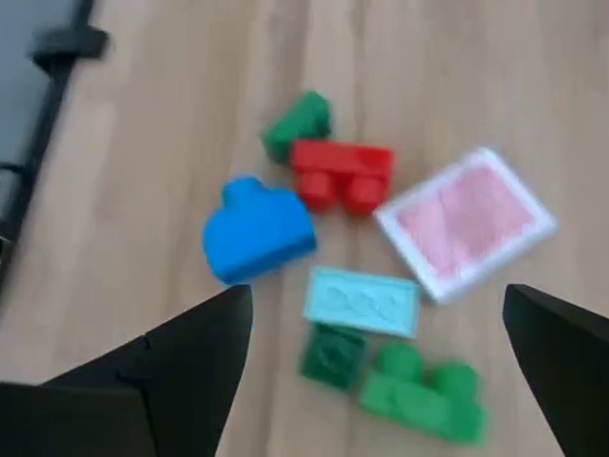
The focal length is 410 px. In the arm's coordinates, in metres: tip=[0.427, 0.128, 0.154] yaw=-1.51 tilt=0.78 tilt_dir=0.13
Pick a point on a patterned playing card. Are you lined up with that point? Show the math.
Patterned playing card: at (466, 222)
Spot straight below the gripper: (373, 357)
Error right in the picture: about 0.059 m
Error up in the picture: about 0.080 m
Picture right, in the arm's axes = (cos(yaw), sin(yaw)) = (cos(-1.51), sin(-1.51)) = (0.061, -0.998)
Picture up, in the arm's axes = (-sin(yaw), cos(yaw)) = (0.998, 0.061)
Move = error right * picture right + error up * picture up = 0.059 * (0.061, -0.998) + 0.080 * (0.998, 0.061) = (0.083, -0.054) m
Goal = tip + move = (0.427, 0.128) + (0.083, -0.054) = (0.510, 0.074) m
Length of the move = sqrt(0.083^2 + (-0.054)^2) = 0.099 m
Lined up (within 0.02 m)? 0.099 >= 0.02, so no
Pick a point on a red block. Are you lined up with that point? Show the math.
Red block: at (339, 172)
Spot straight below the gripper: (373, 357)
Error right in the picture: about -0.018 m
Error up in the picture: about 0.108 m
Picture right, in the arm's axes = (cos(yaw), sin(yaw)) = (cos(-1.51), sin(-1.51)) = (0.061, -0.998)
Picture up, in the arm's axes = (-sin(yaw), cos(yaw)) = (0.998, 0.061)
Move = error right * picture right + error up * picture up = -0.018 * (0.061, -0.998) + 0.108 * (0.998, 0.061) = (0.107, 0.025) m
Goal = tip + move = (0.427, 0.128) + (0.107, 0.025) = (0.534, 0.153) m
Length of the move = sqrt(0.107^2 + 0.025^2) = 0.110 m
Lined up (within 0.02 m)? 0.110 >= 0.02, so no
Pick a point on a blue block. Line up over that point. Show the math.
Blue block: at (258, 234)
Spot straight below the gripper: (373, 357)
Error right in the picture: about -0.065 m
Error up in the picture: about 0.067 m
Picture right, in the arm's axes = (cos(yaw), sin(yaw)) = (cos(-1.51), sin(-1.51)) = (0.061, -0.998)
Picture up, in the arm's axes = (-sin(yaw), cos(yaw)) = (0.998, 0.061)
Move = error right * picture right + error up * picture up = -0.065 * (0.061, -0.998) + 0.067 * (0.998, 0.061) = (0.063, 0.069) m
Goal = tip + move = (0.427, 0.128) + (0.063, 0.069) = (0.490, 0.197) m
Length of the move = sqrt(0.063^2 + 0.069^2) = 0.093 m
Lined up before the move (within 0.02 m)? 0.093 >= 0.02, so no
